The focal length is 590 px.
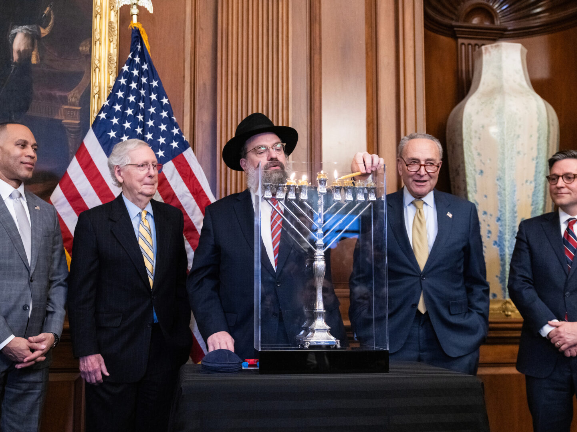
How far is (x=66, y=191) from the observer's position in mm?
3411

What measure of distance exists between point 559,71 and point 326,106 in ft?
6.85

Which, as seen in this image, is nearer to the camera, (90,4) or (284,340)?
(284,340)

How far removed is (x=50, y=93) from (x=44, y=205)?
1.20 m

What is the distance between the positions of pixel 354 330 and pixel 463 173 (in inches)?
95.9

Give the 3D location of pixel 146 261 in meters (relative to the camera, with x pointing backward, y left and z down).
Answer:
(-2.84, 0.68, 0.22)

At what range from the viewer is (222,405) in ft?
5.22

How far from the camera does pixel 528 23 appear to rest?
187 inches

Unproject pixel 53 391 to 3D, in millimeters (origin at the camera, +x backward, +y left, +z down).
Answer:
(-3533, 1405, 1053)

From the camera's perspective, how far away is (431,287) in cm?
263

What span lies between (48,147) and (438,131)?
2850mm

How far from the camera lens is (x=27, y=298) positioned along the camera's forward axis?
266 cm

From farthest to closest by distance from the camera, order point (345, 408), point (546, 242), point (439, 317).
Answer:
1. point (546, 242)
2. point (439, 317)
3. point (345, 408)

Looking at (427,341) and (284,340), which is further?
(427,341)

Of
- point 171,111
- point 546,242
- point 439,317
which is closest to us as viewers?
point 439,317

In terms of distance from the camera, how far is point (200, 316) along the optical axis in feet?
7.51

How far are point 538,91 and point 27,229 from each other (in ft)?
12.8

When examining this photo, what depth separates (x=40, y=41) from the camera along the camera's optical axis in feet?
12.6

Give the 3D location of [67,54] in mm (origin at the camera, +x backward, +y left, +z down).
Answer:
(-3851, 1440, -1055)

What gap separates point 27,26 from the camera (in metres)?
3.82

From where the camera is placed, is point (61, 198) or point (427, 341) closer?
point (427, 341)

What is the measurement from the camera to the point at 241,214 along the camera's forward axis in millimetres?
2467

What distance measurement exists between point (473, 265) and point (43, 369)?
2058mm
